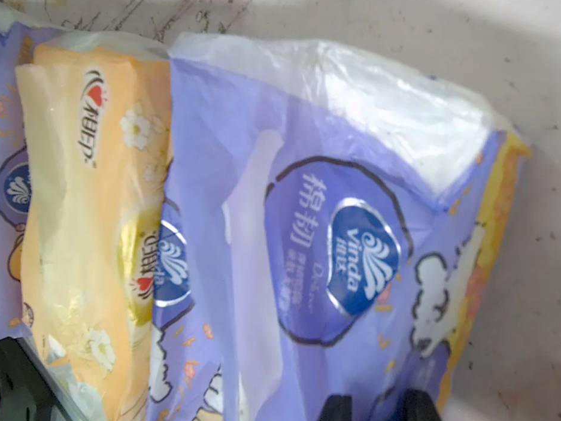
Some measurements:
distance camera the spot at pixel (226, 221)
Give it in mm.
Maybe 109 millimeters.
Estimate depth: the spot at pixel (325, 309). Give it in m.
0.091 meters, roughly.
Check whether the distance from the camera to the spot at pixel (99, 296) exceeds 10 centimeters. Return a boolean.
true
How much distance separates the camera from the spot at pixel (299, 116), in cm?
Roughly 9.6 centimeters.
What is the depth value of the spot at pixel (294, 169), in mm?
I'd say 97 millimeters.
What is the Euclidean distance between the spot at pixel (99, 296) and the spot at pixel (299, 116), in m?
approx 0.100 meters
